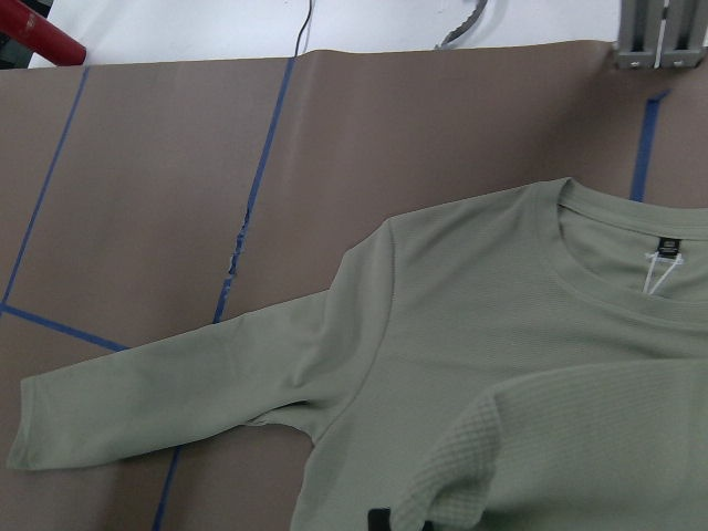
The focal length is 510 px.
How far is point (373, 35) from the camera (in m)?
0.713
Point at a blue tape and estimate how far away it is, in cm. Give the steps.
Pixel: (653, 104)
Edge pixels: (633, 200), (658, 94)
Apparent size = sqrt((658 - 633)^2 + (200 - 94)^2) = 109 px
True size: about 9.8 cm
Distance = focal length * true size / apparent size = 510 * 9.8 / 109 = 45.9 cm
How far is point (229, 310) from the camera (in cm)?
57.8
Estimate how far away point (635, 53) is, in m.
0.433
